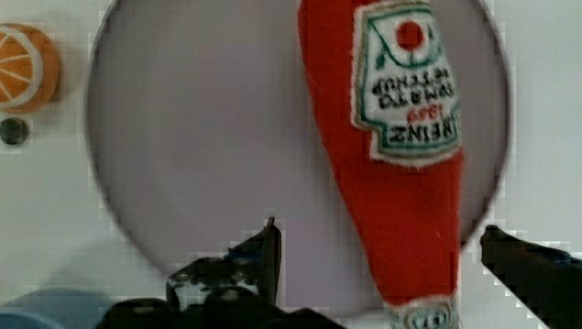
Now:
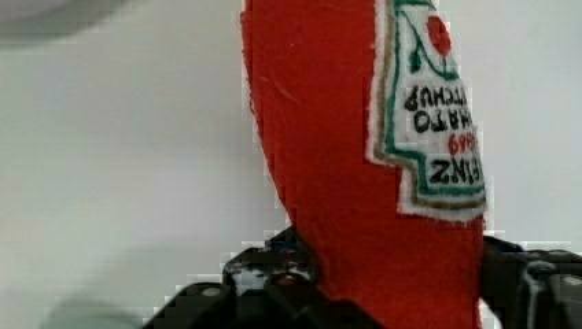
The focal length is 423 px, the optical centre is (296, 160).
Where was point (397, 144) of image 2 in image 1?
moved
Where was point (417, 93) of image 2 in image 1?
moved
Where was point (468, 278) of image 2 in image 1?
moved
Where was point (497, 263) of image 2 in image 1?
on the gripper
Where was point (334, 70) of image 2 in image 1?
moved
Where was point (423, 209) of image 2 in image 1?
moved
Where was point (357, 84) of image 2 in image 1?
moved
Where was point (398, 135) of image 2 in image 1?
moved
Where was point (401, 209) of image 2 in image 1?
moved
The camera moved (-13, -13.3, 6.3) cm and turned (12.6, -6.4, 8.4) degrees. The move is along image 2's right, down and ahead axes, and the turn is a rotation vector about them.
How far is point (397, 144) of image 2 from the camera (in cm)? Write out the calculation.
Match in image 1: it moved, so can't triangulate
Depth: about 11.6 cm
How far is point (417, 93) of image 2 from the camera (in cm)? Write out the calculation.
Match in image 1: it moved, so can't triangulate
Depth: about 11.6 cm
